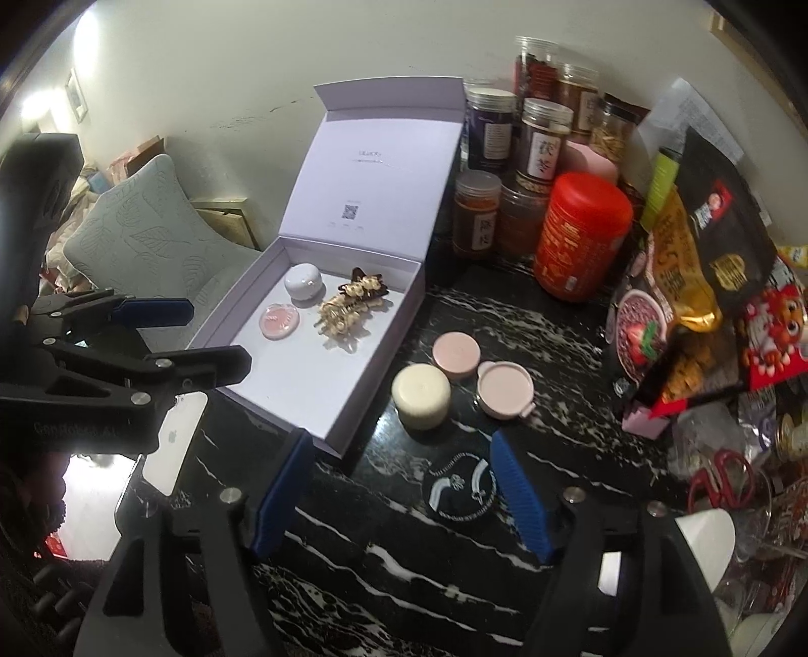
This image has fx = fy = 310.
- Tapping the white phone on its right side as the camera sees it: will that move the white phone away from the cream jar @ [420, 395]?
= yes
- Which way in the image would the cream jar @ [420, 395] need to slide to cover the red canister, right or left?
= right
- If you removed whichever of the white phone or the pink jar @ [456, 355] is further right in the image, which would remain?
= the white phone
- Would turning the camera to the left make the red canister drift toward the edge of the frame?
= yes
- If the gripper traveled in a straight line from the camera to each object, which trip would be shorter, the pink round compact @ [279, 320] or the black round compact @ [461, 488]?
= the black round compact
